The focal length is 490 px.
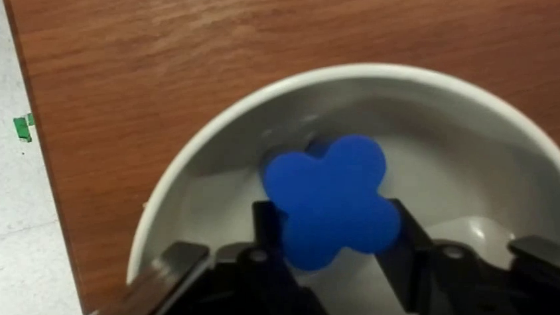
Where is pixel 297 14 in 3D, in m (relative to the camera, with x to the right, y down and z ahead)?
(0.006, -0.055, 0.191)

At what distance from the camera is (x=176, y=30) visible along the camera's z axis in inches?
7.42

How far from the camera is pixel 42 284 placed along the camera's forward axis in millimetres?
950

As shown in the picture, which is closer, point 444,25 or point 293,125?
point 293,125

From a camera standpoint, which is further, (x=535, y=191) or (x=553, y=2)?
(x=553, y=2)

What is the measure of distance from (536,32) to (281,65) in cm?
9.9

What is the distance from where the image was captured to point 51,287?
3.122ft

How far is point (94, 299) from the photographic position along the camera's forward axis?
0.645ft

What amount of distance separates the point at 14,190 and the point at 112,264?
86.6 centimetres

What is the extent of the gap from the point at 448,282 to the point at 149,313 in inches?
2.70

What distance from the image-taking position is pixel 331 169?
0.506ft

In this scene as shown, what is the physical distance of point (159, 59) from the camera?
0.620ft

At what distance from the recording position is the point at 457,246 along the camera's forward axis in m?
0.136

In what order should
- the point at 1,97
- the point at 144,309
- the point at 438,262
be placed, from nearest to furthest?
the point at 144,309 → the point at 438,262 → the point at 1,97

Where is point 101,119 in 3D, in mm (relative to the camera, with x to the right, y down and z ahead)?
(-71, -15, 190)

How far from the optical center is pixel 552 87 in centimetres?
20.0

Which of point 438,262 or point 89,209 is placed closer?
point 438,262

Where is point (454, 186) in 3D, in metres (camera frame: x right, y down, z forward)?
(0.062, 0.011, 0.178)

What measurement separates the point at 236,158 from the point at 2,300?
999 mm

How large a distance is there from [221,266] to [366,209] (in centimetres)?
5.2

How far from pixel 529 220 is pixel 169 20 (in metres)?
0.145

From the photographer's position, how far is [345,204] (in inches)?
6.05

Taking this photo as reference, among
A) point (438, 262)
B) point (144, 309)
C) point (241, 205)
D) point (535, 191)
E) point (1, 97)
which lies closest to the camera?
point (144, 309)
